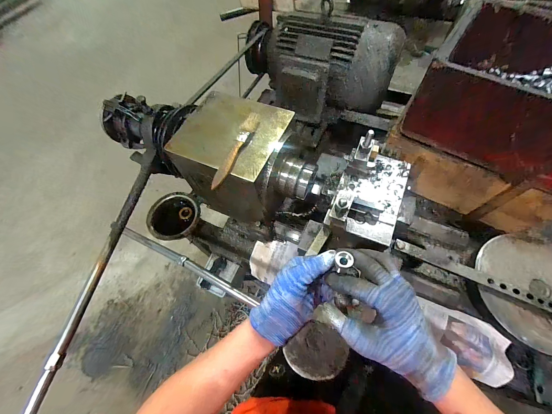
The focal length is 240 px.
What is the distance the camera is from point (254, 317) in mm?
281

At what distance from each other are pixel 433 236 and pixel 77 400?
5.243 feet

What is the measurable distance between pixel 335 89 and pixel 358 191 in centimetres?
27.9

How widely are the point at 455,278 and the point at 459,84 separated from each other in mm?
339

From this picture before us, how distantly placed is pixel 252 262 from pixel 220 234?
0.415 feet

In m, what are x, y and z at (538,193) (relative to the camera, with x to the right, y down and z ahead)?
(0.499, -0.025, 0.458)

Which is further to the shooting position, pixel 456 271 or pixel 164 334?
pixel 164 334

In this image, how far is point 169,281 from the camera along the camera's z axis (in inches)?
53.67

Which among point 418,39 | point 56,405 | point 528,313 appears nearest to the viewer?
point 528,313

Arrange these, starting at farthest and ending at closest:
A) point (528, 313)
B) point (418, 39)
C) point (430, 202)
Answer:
point (418, 39) → point (430, 202) → point (528, 313)

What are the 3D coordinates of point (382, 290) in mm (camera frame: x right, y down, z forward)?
(110, 86, 249)

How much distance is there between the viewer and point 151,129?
0.471 m

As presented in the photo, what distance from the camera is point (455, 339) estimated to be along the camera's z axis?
46.1cm

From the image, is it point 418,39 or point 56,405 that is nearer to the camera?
point 418,39

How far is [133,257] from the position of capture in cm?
143.7

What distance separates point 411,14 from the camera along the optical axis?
89.2cm

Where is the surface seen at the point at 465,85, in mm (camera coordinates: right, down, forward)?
(316, -203, 403)

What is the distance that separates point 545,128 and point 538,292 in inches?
10.30

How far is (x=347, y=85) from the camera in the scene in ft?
1.822

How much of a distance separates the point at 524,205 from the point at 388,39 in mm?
444

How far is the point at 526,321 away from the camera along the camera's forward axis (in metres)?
0.375

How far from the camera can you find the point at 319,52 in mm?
546

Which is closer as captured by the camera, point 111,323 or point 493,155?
point 493,155
